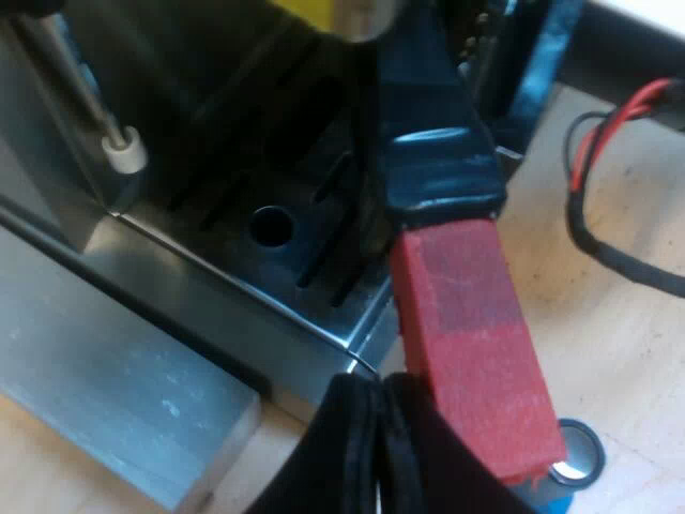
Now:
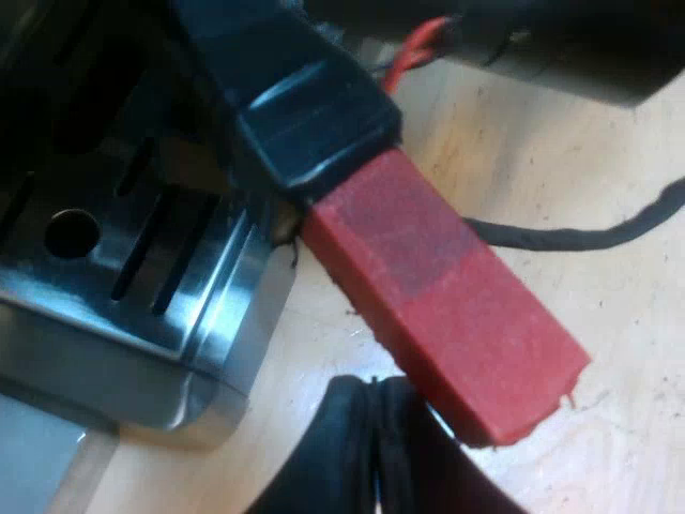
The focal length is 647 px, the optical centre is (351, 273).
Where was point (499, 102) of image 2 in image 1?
[645, 184]
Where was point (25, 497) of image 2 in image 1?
[196, 441]
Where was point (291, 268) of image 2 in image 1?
hidden
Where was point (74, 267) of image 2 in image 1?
[270, 254]
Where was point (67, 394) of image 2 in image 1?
[246, 360]
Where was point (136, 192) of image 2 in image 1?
[328, 202]
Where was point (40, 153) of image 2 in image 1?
[255, 158]
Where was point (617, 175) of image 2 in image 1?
out of view
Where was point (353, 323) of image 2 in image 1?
hidden
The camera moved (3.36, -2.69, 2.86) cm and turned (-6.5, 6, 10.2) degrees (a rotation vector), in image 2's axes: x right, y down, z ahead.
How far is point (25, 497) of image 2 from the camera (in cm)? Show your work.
Match in image 1: (196, 441)
Lens distortion: small
With the camera's turn undone = (196, 441) rotated by (6.5, -6, -10.2) degrees = (154, 399)
Disparity in x = 154 - 25 = 129 px
Pixels from centre = 154 - 351 = -197 px
Depth = (focal length × move right - pixels from centre × move ahead) / disparity = (647 × 3.36 - (-197) × 2.86) / 129 = (2173.92 - (-563.42)) / 129 = 2737.34 / 129 = 21.2 cm
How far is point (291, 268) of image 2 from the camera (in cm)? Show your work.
Match in image 1: hidden, so can't triangulate
Depth ≈ 29.3 cm
